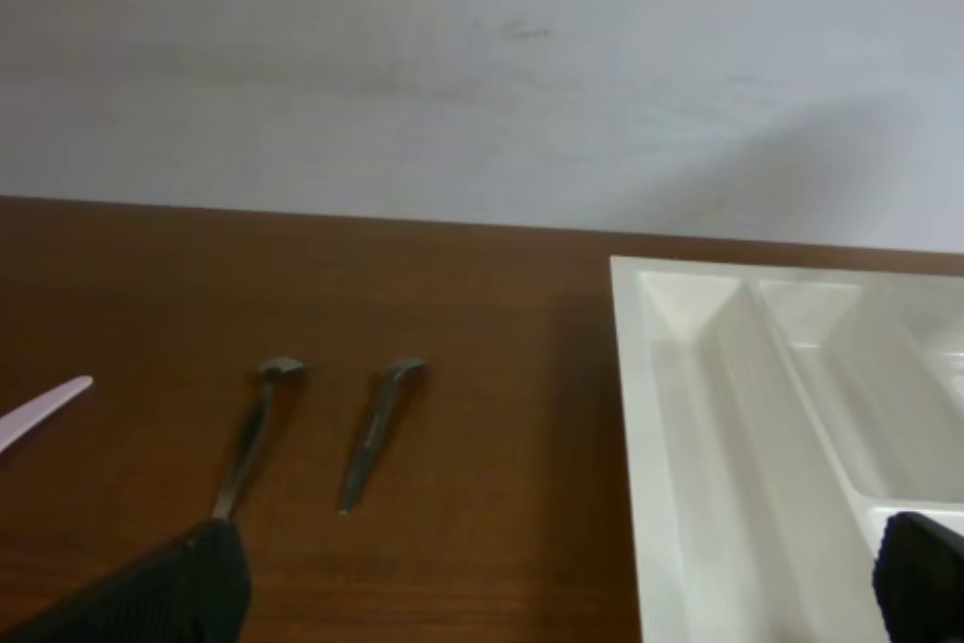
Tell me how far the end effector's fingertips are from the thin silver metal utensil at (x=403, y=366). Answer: about 34.0 centimetres
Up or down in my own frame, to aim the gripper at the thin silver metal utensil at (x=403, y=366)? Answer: down
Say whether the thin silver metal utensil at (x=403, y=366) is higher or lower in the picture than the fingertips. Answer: higher
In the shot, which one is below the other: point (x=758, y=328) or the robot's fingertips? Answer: the robot's fingertips
